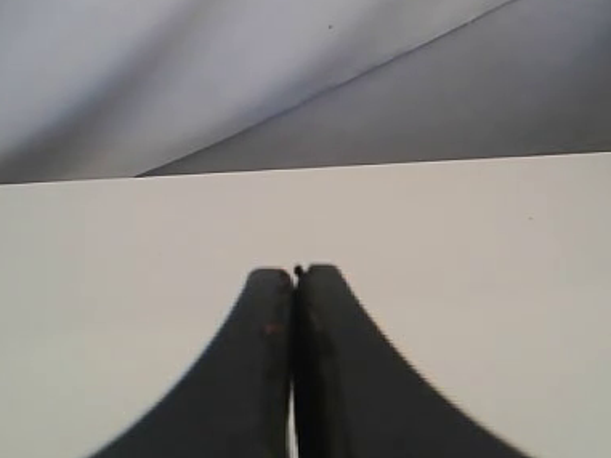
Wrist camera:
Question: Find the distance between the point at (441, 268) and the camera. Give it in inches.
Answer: ~21.9 in

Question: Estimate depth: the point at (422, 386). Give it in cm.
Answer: ~8.6 cm

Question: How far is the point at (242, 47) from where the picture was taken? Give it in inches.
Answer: ~34.3 in

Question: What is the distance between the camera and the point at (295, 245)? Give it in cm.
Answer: ~57.9 cm

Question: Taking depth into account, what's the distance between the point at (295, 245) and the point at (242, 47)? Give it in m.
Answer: ~0.370 m

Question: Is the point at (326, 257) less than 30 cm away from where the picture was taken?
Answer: no

